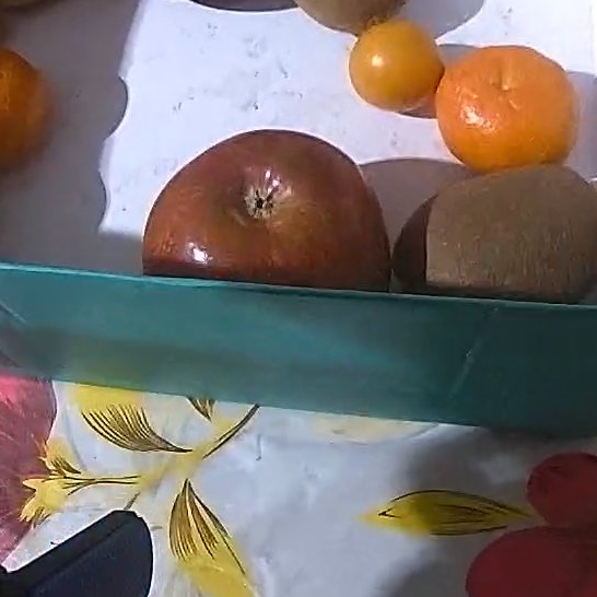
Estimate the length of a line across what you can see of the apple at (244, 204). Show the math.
True size ≈ 6.1 cm
Edges: (155, 199), (382, 214)
Apparent size = √((382 − 155)² + (214 − 199)²) = 227 px
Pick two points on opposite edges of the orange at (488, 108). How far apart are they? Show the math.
True size ≈ 4.4 cm
Edges: (437, 115), (576, 98)
Apparent size = √((576 − 437)² + (115 − 98)²) = 140 px
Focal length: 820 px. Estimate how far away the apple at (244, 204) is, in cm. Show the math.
Depth = focal length × true size ÷ apparent size = 820 × 6.1 ÷ 227 = 22.0 cm
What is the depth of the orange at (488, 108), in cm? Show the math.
Depth = focal length × true size ÷ apparent size = 820 × 4.4 ÷ 140 = 25.8 cm
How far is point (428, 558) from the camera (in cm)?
23.1
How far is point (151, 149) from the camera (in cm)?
26.2
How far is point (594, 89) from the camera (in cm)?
28.3
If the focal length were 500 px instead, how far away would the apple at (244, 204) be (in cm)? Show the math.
Depth = focal length × true size ÷ apparent size = 500 × 6.1 ÷ 227 = 13.4 cm
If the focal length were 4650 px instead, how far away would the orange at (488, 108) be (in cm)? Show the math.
Depth = focal length × true size ÷ apparent size = 4650 × 4.4 ÷ 140 = 146.1 cm
